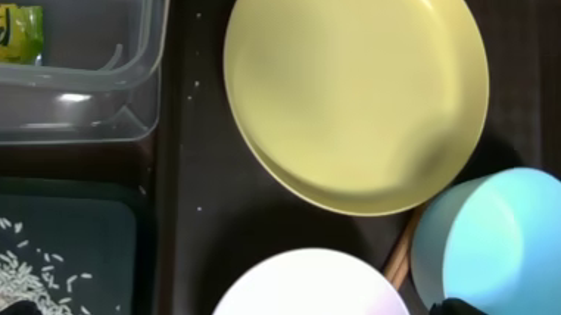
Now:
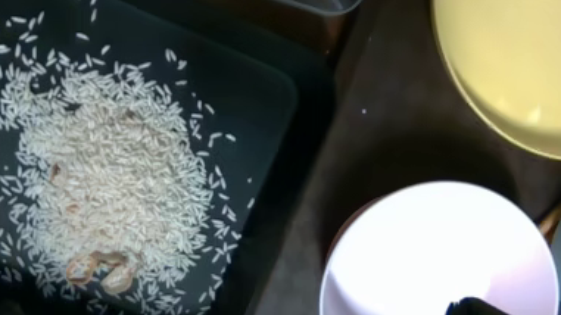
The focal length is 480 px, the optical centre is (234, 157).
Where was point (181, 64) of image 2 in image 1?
[17, 226]
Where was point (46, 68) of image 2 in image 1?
out of view
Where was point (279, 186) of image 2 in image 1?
[145, 303]
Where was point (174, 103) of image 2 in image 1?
[22, 265]
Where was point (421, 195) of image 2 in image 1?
[272, 268]
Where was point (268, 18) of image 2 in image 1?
[85, 159]
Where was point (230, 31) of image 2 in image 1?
[51, 184]
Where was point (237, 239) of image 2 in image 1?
out of view
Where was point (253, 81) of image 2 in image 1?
[90, 218]
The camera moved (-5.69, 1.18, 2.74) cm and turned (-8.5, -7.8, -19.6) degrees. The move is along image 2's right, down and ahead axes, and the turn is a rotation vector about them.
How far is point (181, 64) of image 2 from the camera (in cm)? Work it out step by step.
Match in image 1: (17, 226)
Lens distortion: small
Corrected for the turn = (17, 226) rotated by (8.5, 7.8, 19.6) degrees = (92, 92)
Shift in x = 92 − 181 = -89 px
Pixels from centre = 92 − 234 = -142 px
Depth = (focal length × move right − pixels from centre × move ahead) ÷ shift = (480 × (-5.69) − (-142) × 2.74) ÷ (-89) = (-2731.2 − (-389.08)) ÷ (-89) = -2342.12 ÷ (-89) = 26.3 cm
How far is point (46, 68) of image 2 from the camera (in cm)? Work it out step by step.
Match in image 1: out of view, so can't triangulate
Depth ≈ 25.2 cm
